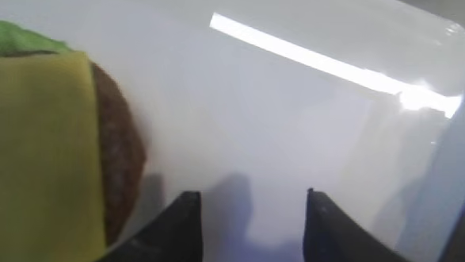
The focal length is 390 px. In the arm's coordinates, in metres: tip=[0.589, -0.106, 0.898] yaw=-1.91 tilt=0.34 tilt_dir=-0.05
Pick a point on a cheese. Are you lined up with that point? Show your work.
Cheese: pixel (51, 214)
Going straight down, the gripper lands at: (266, 203)
Gap right in the image: about -0.074 m
Gap up in the image: about 0.005 m (measured in the arm's xy plane; from this camera angle, the point appears below the landing spot)
Image right, in the arm's axes = (cos(yaw), sin(yaw)) = (cos(-1.91), sin(-1.91)) = (-0.333, -0.943)
Image up, in the arm's axes = (-sin(yaw), cos(yaw)) = (0.943, -0.333)
Move = gap right * image right + gap up * image up = -0.074 * (-0.333, -0.943) + 0.005 * (0.943, -0.333) = (0.029, 0.068) m
Target = tip + move = (0.589, -0.106) + (0.029, 0.068) = (0.618, -0.038) m
Distance to move = sqrt(0.029^2 + 0.068^2) = 0.074 m
Lined up (within 0.02 m)? 0.074 >= 0.02, so no
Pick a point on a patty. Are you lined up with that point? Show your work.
Patty: pixel (122, 149)
Going straight down, the gripper lands at: (266, 203)
Gap right in the image: about -0.050 m
Gap up in the image: about 0.028 m
Image right, in the arm's axes = (cos(yaw), sin(yaw)) = (cos(-1.91), sin(-1.91)) = (-0.333, -0.943)
Image up, in the arm's axes = (-sin(yaw), cos(yaw)) = (0.943, -0.333)
Move = gap right * image right + gap up * image up = -0.050 * (-0.333, -0.943) + 0.028 * (0.943, -0.333) = (0.043, 0.038) m
Target = tip + move = (0.589, -0.106) + (0.043, 0.038) = (0.632, -0.068) m
Distance to move = sqrt(0.043^2 + 0.038^2) = 0.057 m
Lined up (within 0.02 m)? 0.057 >= 0.02, so no
